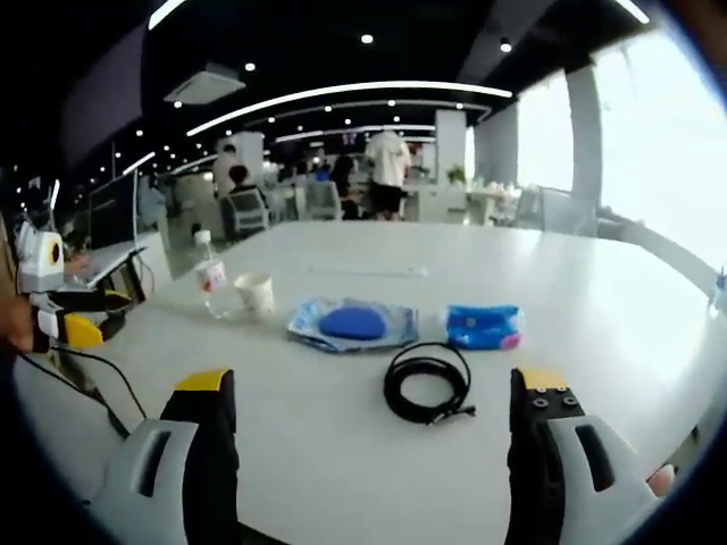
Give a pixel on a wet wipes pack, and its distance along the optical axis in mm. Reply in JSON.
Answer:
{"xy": [352, 325], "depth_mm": 388}

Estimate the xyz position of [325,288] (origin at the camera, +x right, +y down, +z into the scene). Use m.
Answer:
(-0.097, 0.048, 0.540)

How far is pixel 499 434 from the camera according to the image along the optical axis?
19.2 centimetres

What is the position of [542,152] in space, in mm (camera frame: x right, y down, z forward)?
(2697, -1785, 2700)

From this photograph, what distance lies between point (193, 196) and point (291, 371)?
5219 mm

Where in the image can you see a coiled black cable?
[427, 384]

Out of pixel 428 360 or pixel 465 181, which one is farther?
pixel 465 181

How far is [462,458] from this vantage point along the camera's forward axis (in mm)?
175

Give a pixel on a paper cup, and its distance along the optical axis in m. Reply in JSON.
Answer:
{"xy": [255, 294], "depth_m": 0.382}

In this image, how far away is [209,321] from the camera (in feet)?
1.342

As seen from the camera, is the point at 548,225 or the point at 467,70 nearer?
the point at 548,225

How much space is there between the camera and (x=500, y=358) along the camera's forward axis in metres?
0.306

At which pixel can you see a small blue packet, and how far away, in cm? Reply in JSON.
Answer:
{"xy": [482, 325], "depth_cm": 35.6}

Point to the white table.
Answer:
(591, 307)

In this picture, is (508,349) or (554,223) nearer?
(508,349)

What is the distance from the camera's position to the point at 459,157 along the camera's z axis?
16.436 ft

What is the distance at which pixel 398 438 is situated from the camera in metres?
0.209

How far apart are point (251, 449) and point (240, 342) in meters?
0.210

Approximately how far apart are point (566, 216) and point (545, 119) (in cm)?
282.2

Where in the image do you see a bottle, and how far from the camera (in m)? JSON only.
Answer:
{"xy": [210, 279], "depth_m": 0.387}

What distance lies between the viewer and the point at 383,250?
766 mm

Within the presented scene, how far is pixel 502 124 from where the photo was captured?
3.854 meters

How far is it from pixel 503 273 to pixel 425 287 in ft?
0.805
